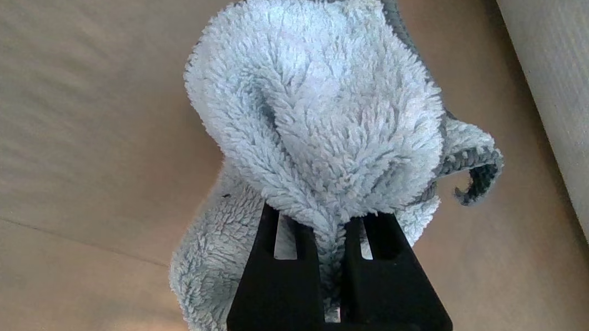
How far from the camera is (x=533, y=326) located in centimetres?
31.3

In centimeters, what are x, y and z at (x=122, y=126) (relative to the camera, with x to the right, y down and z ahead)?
(-9.9, -2.2, 20.7)

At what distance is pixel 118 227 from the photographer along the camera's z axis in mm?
211

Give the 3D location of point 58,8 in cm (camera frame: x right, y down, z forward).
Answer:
(-12.5, -8.3, 18.9)

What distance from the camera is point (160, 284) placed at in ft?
0.725

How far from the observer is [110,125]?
205 millimetres

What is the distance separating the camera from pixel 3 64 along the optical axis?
18.3 centimetres

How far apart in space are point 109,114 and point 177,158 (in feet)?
0.148

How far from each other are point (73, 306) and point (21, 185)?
2.98 inches

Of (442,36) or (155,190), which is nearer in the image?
(155,190)

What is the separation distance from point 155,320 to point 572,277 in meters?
0.363

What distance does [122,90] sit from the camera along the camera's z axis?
205 mm

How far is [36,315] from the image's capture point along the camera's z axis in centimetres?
20.2

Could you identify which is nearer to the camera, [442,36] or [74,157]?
[74,157]

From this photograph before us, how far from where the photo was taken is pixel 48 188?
0.648 feet

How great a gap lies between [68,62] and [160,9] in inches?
2.32

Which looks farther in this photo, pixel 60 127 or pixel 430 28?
pixel 430 28

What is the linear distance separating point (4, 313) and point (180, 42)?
18.3 centimetres

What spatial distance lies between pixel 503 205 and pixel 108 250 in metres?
0.311

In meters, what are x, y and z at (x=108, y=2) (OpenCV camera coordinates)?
(-0.103, -0.090, 0.198)

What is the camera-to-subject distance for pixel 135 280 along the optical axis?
21.6 cm
